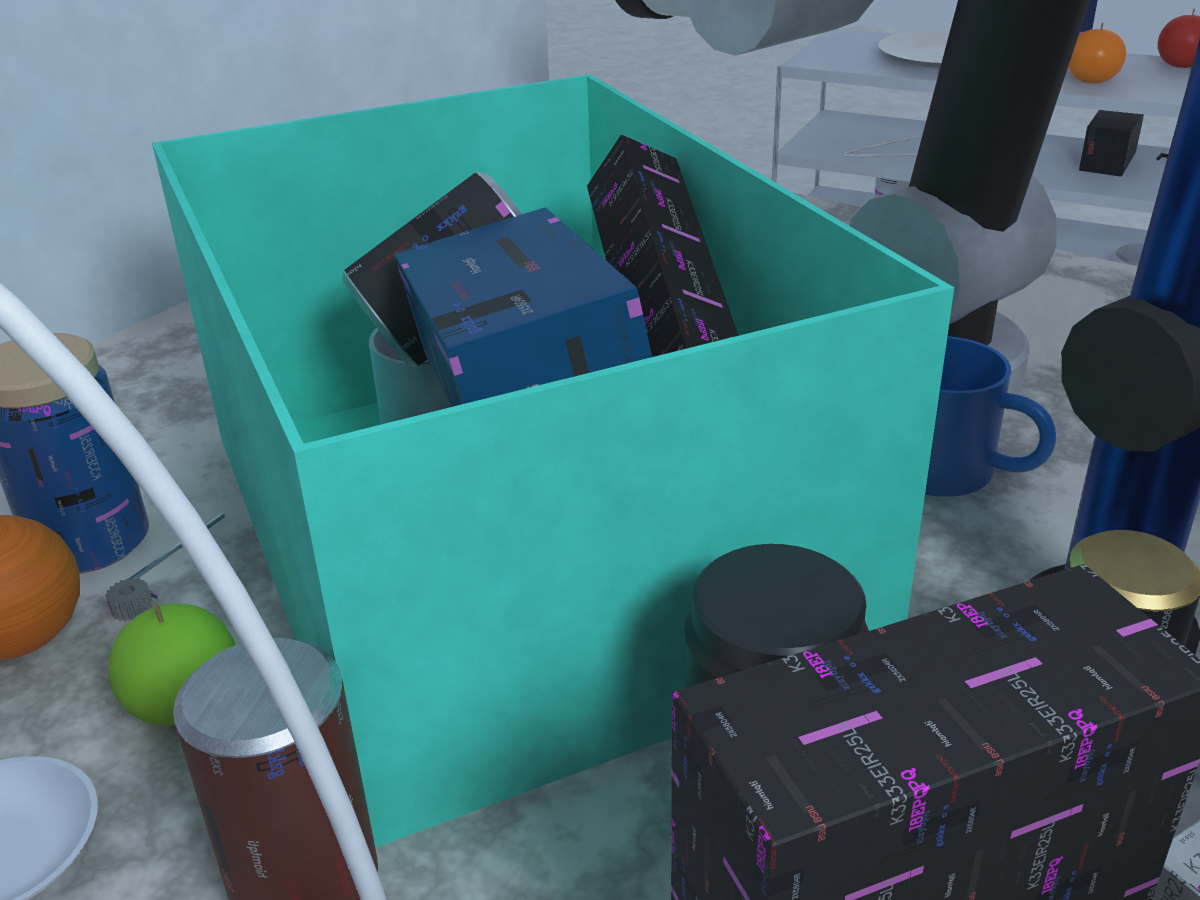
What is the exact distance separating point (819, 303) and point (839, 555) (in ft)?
0.451

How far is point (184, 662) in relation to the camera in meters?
0.603

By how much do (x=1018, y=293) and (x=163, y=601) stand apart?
0.731m

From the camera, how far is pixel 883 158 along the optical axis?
196.8cm

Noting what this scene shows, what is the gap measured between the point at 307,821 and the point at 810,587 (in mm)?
223

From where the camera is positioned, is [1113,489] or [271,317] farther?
[271,317]

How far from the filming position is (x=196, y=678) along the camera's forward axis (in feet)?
1.595

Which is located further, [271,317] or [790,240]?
[271,317]

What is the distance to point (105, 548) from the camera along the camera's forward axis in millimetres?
737

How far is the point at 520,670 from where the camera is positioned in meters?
0.547

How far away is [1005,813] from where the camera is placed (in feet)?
1.140

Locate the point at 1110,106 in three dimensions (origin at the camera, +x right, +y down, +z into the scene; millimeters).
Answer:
(736, -495, 1739)

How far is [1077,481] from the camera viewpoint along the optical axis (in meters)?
0.797

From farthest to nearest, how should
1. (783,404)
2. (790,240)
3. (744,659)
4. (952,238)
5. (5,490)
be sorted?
(952,238) → (5,490) → (790,240) → (783,404) → (744,659)

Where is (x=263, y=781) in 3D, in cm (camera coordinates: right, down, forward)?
(-12.9, 12.8, 46.4)

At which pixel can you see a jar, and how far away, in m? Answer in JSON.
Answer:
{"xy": [65, 462], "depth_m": 0.699}

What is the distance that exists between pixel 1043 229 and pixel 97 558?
665mm

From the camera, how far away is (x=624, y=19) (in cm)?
526.4

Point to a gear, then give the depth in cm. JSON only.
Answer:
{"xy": [129, 599], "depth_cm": 70.1}
